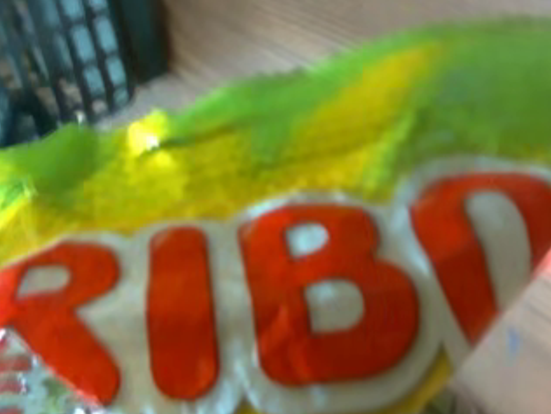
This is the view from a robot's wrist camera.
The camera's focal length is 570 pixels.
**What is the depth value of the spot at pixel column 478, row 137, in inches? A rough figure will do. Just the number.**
3

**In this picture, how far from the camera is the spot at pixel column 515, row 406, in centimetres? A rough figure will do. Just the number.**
36

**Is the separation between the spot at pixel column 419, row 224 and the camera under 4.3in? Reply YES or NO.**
YES

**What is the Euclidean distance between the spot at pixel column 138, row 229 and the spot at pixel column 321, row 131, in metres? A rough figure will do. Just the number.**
0.03

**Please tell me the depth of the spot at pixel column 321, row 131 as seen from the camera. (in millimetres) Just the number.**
80

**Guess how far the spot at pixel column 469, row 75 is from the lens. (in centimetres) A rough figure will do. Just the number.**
8

